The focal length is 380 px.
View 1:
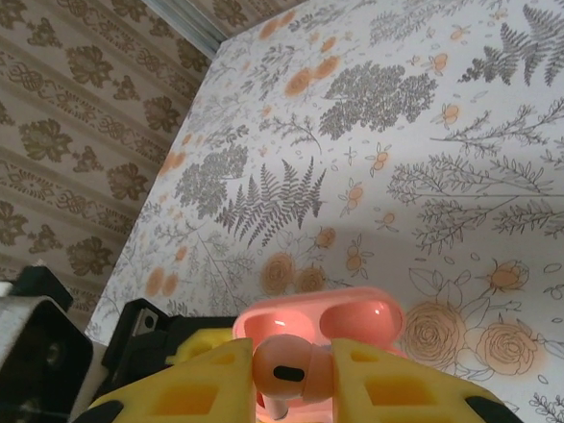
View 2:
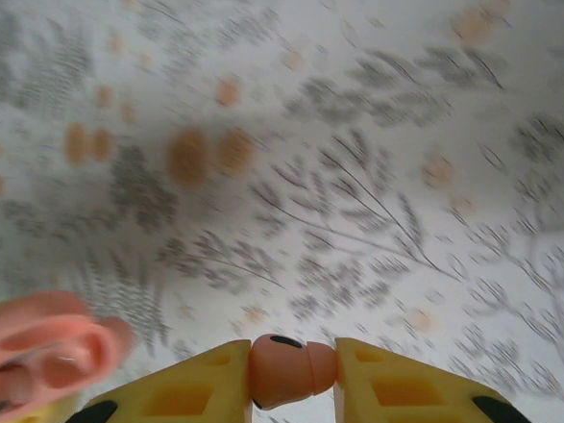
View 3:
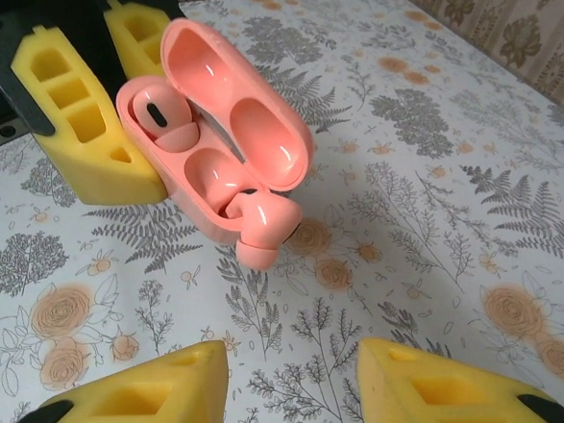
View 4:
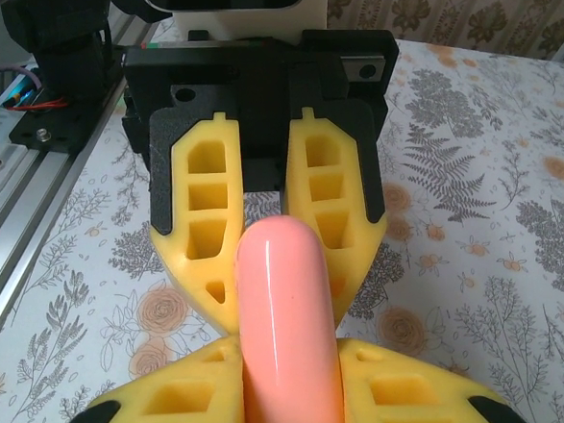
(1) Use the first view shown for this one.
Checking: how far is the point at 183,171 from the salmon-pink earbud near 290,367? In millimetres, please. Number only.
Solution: 510
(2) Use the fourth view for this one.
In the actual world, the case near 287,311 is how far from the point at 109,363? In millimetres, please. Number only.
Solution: 246
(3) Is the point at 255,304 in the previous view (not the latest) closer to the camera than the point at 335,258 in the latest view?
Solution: nope
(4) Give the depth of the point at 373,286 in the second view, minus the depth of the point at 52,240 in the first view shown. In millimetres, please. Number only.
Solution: -412
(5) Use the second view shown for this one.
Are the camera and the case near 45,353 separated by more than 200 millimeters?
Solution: nope
